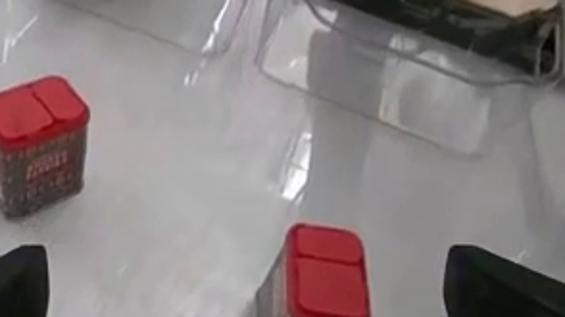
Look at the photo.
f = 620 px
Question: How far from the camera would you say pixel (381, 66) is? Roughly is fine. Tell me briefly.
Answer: Somewhere near 25 inches.

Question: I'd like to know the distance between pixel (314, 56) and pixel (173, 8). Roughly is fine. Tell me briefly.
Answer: It comes to 6 inches.

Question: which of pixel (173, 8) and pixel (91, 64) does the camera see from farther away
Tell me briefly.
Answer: Pixel (173, 8) is further away.

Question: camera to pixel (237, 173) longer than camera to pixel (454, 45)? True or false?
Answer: false

